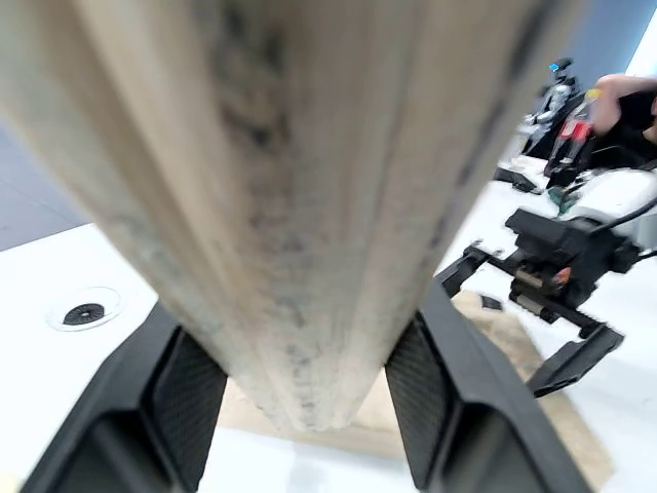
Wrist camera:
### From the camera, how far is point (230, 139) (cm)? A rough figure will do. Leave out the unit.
3

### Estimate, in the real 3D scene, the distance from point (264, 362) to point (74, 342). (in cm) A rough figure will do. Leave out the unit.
26

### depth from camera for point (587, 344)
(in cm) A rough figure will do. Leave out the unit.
21

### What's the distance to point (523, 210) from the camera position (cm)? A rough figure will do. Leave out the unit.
22

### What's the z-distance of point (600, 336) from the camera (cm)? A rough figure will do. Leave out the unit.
21

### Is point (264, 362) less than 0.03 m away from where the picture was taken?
no

